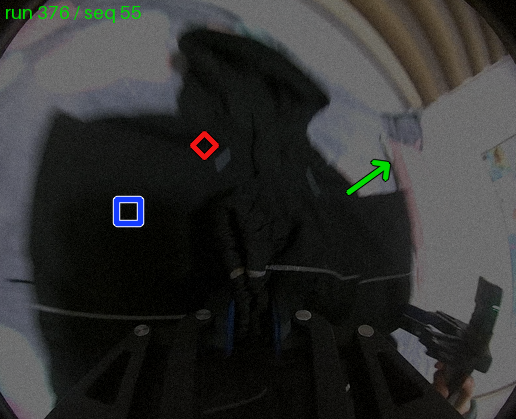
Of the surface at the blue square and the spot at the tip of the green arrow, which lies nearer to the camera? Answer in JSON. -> {"estimate": "surface at the blue square"}
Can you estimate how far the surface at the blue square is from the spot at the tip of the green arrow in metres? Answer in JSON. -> {"estimate_m": 0.783}
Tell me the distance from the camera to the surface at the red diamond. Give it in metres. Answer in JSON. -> {"estimate_m": 0.194}
